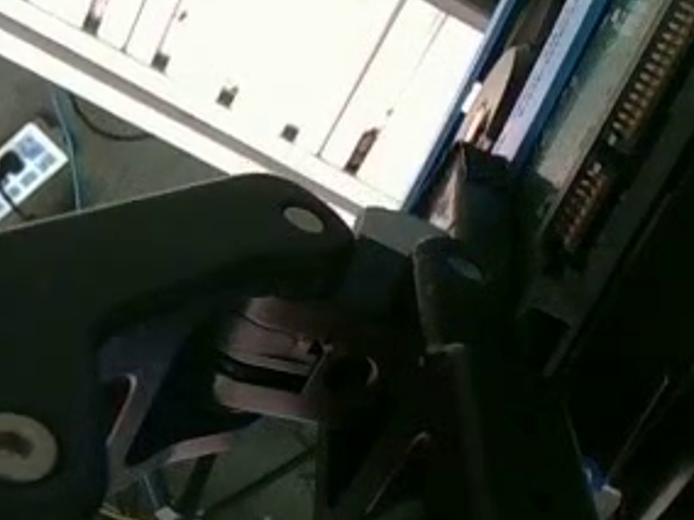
3D dist the point at (509, 391) to the point at (233, 333)	3.2 centimeters
sensor-to-point at (321, 311) distance	11.3 centimeters
less depth (the point at (509, 391) vs the point at (436, 64))	the point at (509, 391)
